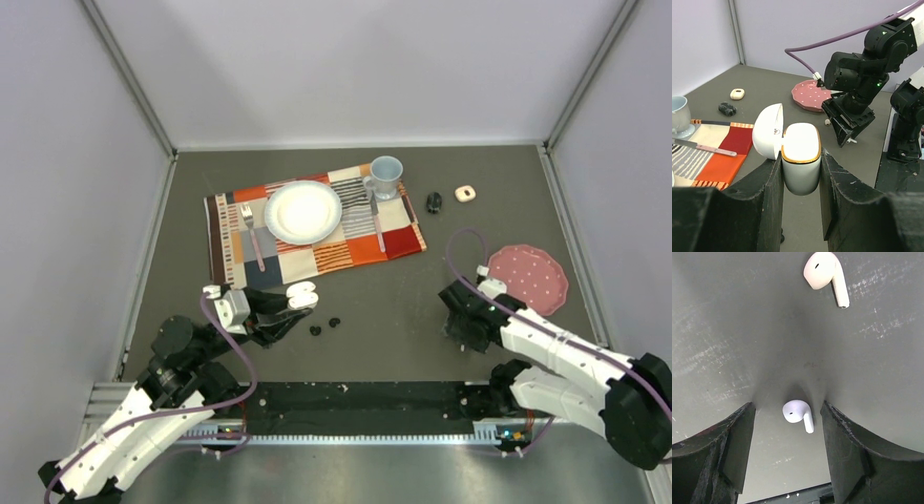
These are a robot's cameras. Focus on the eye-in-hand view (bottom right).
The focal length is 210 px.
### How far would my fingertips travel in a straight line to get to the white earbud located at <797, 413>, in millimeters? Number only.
8

